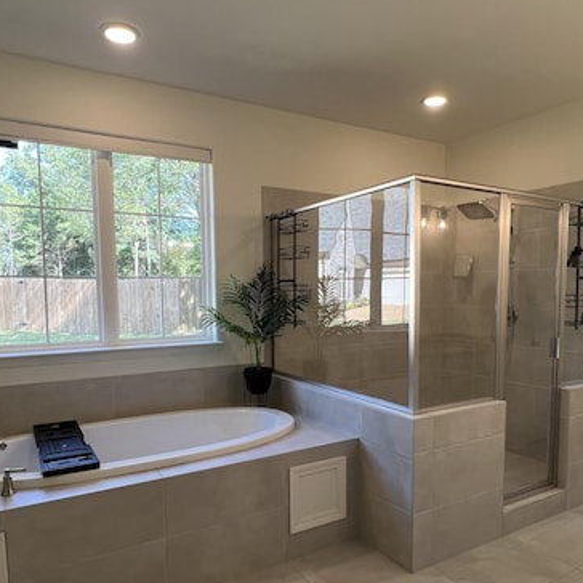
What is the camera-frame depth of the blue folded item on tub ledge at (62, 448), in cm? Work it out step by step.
Opposite edges: (39, 467), (98, 457)
Real size across the view ≈ 28.7 cm
Size in pixels = √((98 - 39)² + (467 - 457)²) = 60 px
Focal length ≈ 500 px
Depth = focal length × real size / size in pixels = 500 × 28.7 / 60 = 239.2 cm
